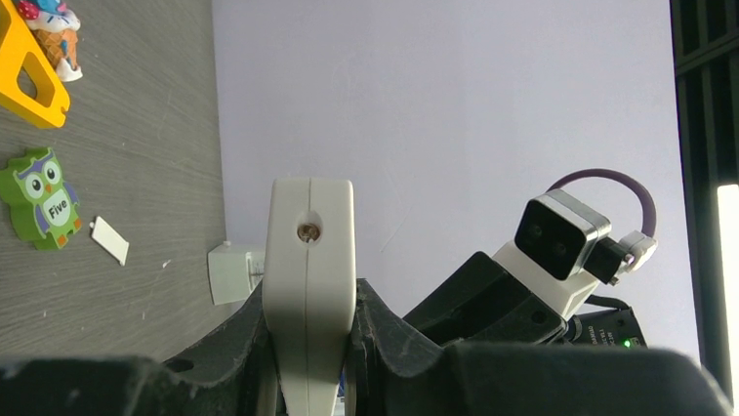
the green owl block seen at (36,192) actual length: 7.1 centimetres.
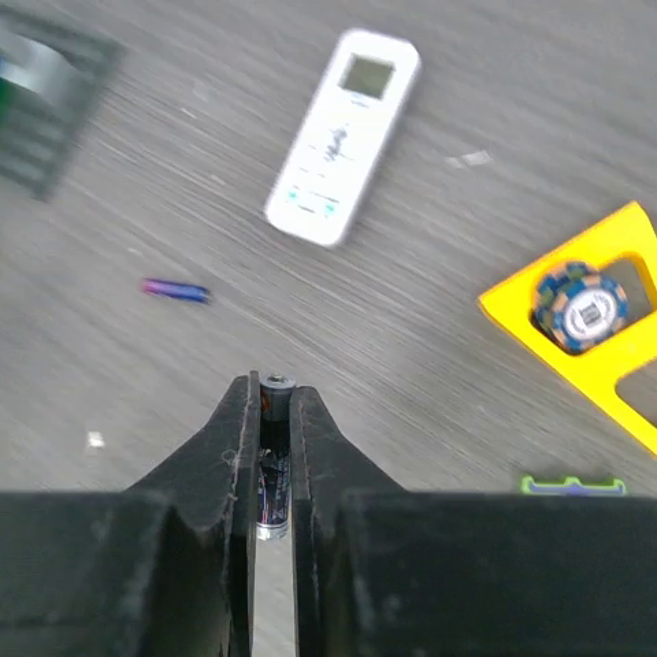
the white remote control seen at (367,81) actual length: 13.3 centimetres.
